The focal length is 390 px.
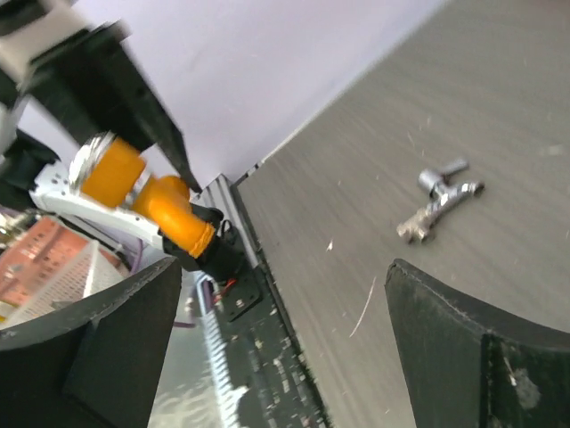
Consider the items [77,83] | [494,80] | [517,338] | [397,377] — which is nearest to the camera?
[517,338]

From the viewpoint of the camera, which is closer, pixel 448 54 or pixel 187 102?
pixel 448 54

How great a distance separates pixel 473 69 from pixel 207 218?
0.47 meters

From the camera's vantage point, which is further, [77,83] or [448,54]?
[448,54]

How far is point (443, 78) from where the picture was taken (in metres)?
0.62

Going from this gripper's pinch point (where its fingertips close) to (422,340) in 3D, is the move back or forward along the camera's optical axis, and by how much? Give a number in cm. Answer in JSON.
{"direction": "back", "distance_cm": 4.0}

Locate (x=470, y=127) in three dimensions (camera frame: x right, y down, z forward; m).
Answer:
(0.254, -0.117, 0.522)

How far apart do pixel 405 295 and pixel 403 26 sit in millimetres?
866

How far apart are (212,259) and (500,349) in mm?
557

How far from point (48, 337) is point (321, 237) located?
516 millimetres

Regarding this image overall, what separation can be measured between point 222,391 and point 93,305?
1.556 ft

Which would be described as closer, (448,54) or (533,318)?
(533,318)

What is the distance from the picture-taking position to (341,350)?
44.7cm

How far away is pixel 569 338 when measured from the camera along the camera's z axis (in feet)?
0.24

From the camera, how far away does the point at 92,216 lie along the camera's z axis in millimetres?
562

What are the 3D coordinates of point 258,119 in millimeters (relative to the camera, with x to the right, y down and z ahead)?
(-58, -208, 856)

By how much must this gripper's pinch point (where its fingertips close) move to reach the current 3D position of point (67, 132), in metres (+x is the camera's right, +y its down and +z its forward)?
(-0.146, -0.075, 0.112)

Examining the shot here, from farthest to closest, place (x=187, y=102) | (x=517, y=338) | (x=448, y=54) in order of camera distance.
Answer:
(x=187, y=102) > (x=448, y=54) > (x=517, y=338)

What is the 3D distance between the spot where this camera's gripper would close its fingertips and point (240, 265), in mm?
495

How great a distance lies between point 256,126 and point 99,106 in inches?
23.38

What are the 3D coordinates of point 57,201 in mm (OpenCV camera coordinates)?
(-321, -17, 542)

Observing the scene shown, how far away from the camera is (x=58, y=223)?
33.17 inches

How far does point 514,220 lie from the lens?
0.41m

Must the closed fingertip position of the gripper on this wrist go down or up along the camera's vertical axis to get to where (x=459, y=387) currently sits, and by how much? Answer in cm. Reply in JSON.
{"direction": "down", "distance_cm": 1.9}

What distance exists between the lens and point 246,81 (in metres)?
0.80

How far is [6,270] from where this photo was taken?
3.151ft

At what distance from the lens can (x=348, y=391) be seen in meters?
0.41
